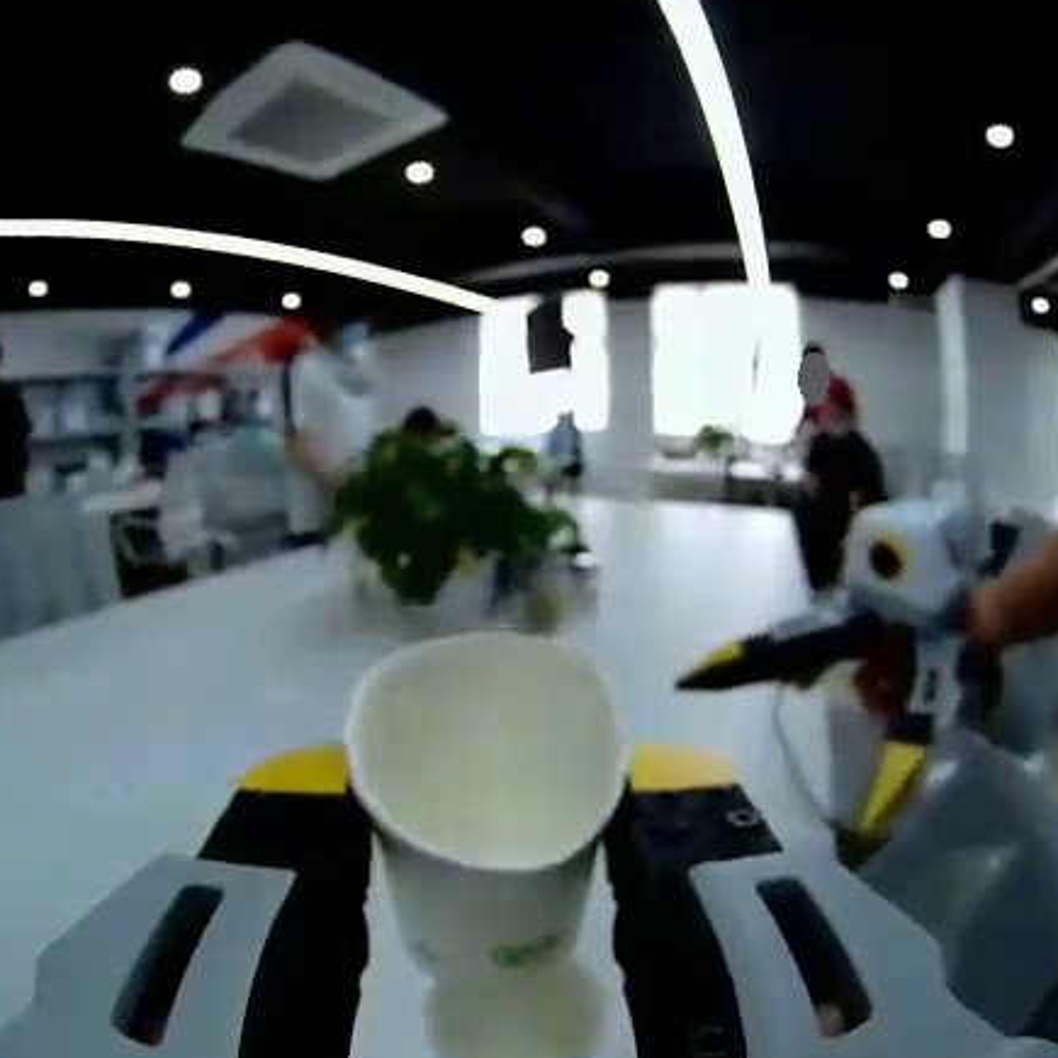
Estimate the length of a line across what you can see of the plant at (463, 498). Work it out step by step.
Real span ≈ 29.7 cm
Opposite edges: (367, 556), (535, 457)
Span in the image = √((535 − 367)² + (556 − 457)²) = 195 px
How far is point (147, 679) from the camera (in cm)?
59.8
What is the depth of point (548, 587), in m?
0.779
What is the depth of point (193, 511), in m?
2.336
